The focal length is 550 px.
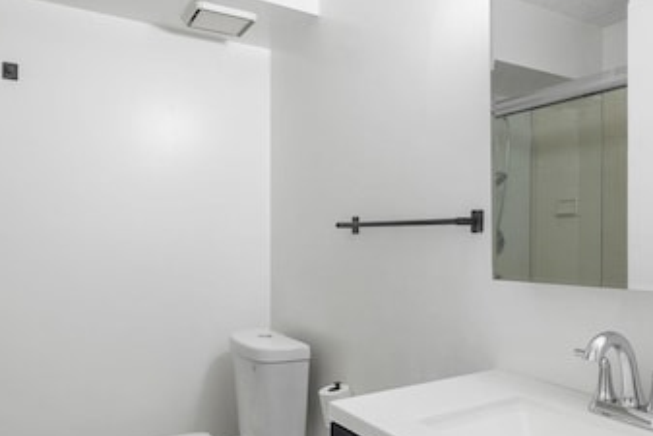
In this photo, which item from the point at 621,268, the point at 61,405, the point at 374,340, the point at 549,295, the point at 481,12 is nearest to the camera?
the point at 621,268

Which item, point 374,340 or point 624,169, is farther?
point 374,340

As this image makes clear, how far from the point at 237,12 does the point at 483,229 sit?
129 centimetres

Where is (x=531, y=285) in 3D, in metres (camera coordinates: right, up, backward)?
(0.48, -0.16, -1.22)

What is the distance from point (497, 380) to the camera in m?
1.20

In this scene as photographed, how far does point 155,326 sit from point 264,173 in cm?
78

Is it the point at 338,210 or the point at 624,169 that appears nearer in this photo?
the point at 624,169

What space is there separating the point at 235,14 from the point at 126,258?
1005 mm

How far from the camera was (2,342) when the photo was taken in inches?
79.8

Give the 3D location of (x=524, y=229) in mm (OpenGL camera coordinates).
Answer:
(453, -27, -1204)

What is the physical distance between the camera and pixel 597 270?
1.02 metres

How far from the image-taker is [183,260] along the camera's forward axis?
2.31 meters

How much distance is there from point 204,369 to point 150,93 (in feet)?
3.69

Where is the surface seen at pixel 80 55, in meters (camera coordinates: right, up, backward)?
(-0.88, 0.59, -2.18)

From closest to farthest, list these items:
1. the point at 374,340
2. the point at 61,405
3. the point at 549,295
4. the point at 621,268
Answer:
1. the point at 621,268
2. the point at 549,295
3. the point at 374,340
4. the point at 61,405

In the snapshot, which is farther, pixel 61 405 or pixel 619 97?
pixel 61 405

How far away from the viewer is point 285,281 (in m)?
2.35

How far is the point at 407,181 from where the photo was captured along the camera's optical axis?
65.3 inches

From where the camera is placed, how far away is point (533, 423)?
1021mm

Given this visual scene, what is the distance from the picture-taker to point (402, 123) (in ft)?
5.54

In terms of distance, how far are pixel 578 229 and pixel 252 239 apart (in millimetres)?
1610

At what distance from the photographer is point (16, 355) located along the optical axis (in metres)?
2.04

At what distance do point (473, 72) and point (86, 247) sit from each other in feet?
5.06
